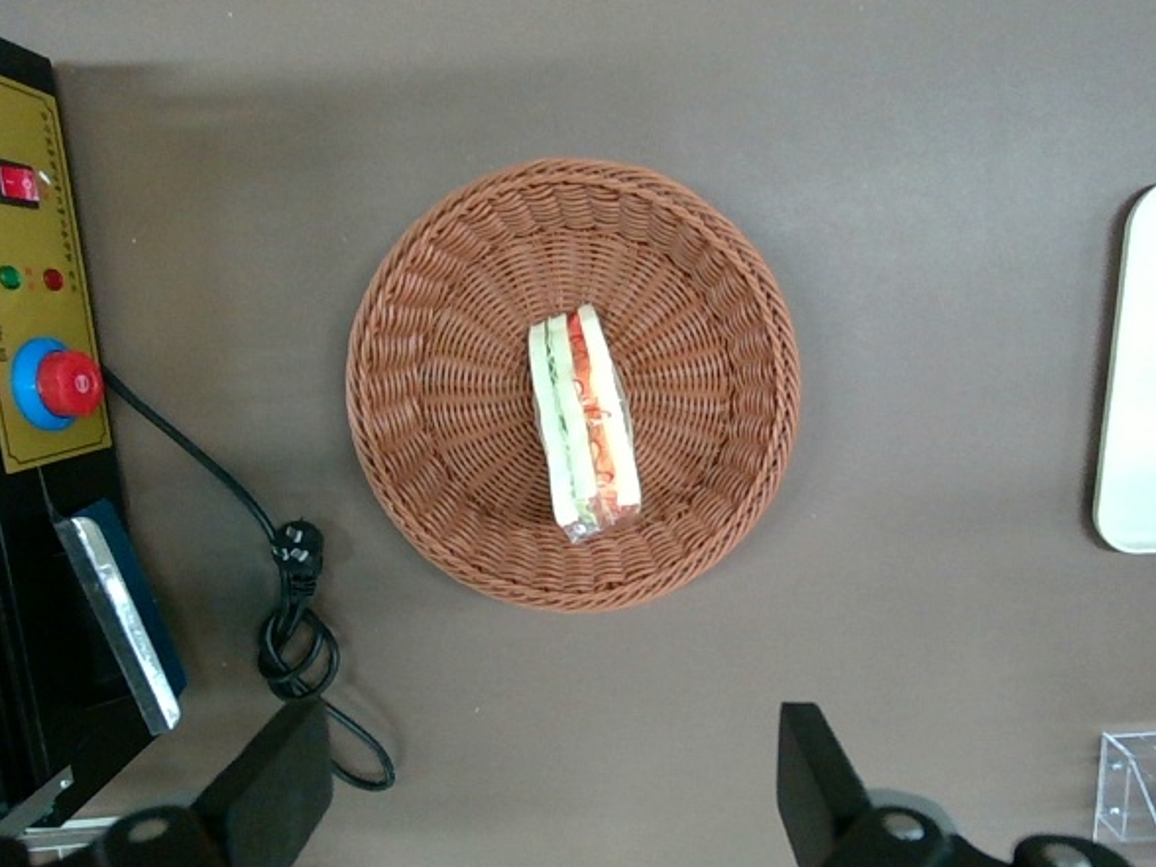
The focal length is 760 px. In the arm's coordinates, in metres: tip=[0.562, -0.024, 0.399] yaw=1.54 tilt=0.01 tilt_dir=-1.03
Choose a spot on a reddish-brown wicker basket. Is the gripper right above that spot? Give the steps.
Reddish-brown wicker basket: at (427, 439)
Spot straight below the gripper: (600, 475)
Gap right in the picture ≈ -0.125 m
Gap up in the picture ≈ 0.008 m
Picture right, in the arm's axes = (cos(yaw), sin(yaw)) = (cos(1.54), sin(1.54)) = (0.031, 1.000)
Picture up, in the arm's axes = (-sin(yaw), cos(yaw)) = (-1.000, 0.031)
Move = gap right × picture right + gap up × picture up = -0.125 × (0.031, 1.000) + 0.008 × (-1.000, 0.031) = (-0.012, -0.125) m
New position = tip + move = (0.562, -0.024) + (-0.012, -0.125) = (0.550, -0.149) m
Length of the move = √((-0.012)² + (-0.125)²) = 0.126 m
Lined up (within 0.02 m)? 0.126 ≥ 0.02, so no
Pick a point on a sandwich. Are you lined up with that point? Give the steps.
Sandwich: at (584, 425)
Spot straight below the gripper: (600, 475)
Gap right in the picture ≈ -0.010 m
Gap up in the picture ≈ 0.027 m
Picture right, in the arm's axes = (cos(yaw), sin(yaw)) = (cos(1.54), sin(1.54)) = (0.031, 1.000)
Picture up, in the arm's axes = (-sin(yaw), cos(yaw)) = (-1.000, 0.031)
Move = gap right × picture right + gap up × picture up = -0.010 × (0.031, 1.000) + 0.027 × (-1.000, 0.031) = (-0.027, -0.009) m
New position = tip + move = (0.562, -0.024) + (-0.027, -0.009) = (0.535, -0.033) m
Length of the move = √((-0.027)² + (-0.009)²) = 0.028 m
Lined up (within 0.02 m)? 0.028 ≥ 0.02, so no
